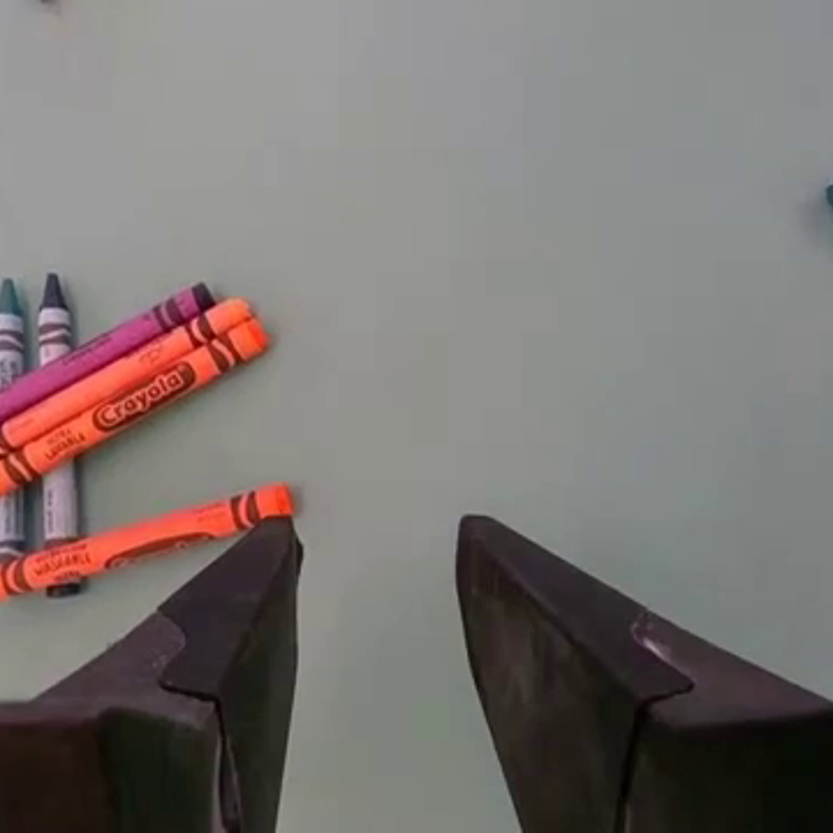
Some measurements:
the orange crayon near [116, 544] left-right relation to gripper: left
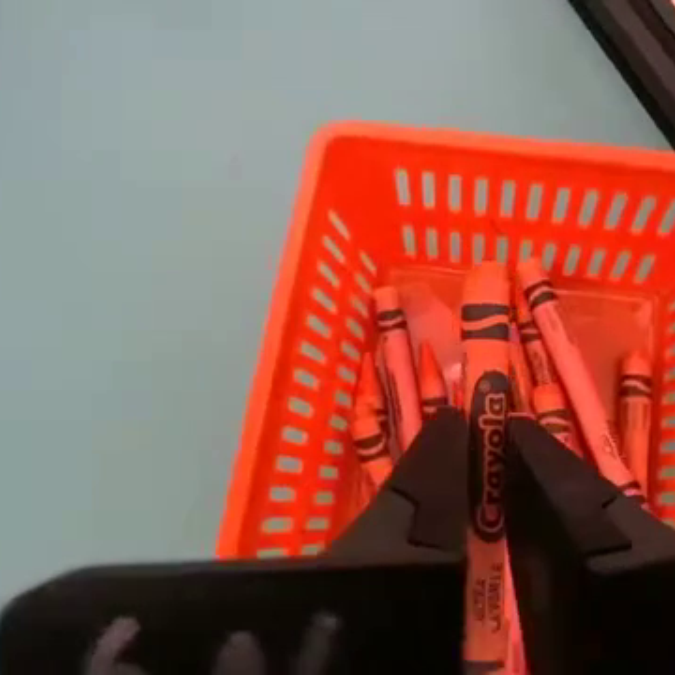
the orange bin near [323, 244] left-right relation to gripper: left
